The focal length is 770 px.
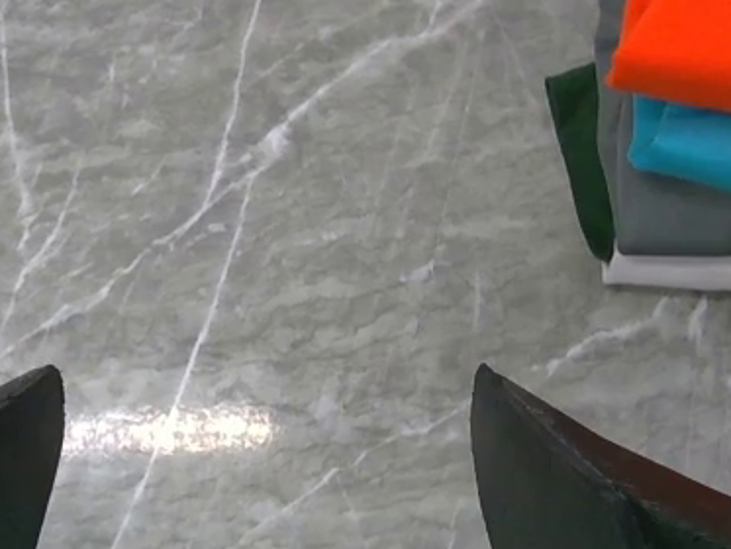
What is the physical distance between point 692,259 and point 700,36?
0.09m

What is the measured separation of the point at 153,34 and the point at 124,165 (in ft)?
0.26

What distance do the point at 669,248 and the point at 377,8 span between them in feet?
0.65

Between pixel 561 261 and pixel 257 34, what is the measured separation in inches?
7.89

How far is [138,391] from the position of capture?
0.37 meters

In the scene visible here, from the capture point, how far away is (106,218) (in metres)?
0.39

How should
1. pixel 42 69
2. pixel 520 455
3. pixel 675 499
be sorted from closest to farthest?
1. pixel 675 499
2. pixel 520 455
3. pixel 42 69

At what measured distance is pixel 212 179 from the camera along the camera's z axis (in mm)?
395

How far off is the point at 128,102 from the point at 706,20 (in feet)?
0.93

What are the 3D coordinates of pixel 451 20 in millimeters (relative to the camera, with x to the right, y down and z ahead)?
(44, -131, 408)

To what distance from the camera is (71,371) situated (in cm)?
37.2

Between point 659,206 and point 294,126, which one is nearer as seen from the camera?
point 659,206

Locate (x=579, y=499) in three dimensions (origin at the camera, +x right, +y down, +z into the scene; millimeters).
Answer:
(25, 27, 93)

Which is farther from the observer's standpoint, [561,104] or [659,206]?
[561,104]

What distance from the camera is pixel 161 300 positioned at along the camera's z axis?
1.242 ft

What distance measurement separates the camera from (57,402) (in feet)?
0.47

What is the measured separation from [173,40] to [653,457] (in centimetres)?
32.0

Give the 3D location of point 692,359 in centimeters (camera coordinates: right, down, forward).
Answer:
(14.1, 3.7, 34.8)

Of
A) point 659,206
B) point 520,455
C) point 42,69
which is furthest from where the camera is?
point 42,69

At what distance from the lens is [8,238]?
0.40 m

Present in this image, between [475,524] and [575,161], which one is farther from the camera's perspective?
[575,161]

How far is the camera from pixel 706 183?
29.4 centimetres

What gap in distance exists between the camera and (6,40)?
433 millimetres
